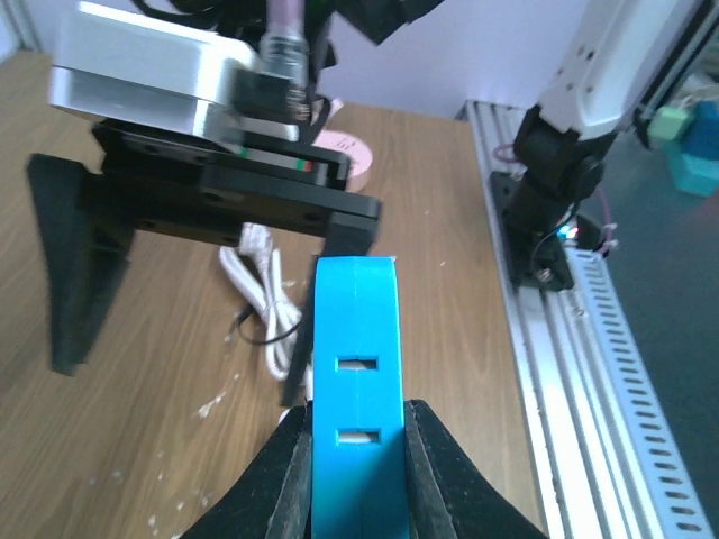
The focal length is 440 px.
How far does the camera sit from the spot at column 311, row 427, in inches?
Approximately 3.3in.
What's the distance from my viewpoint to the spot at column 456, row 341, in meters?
Approximately 0.414m.
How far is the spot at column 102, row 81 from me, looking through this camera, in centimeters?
Approximately 10.6cm.
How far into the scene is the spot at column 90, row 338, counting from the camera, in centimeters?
Approximately 17.4cm.
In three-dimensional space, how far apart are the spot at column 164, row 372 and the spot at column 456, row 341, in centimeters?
Approximately 25.7cm.
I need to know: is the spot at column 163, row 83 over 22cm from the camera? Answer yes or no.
No.
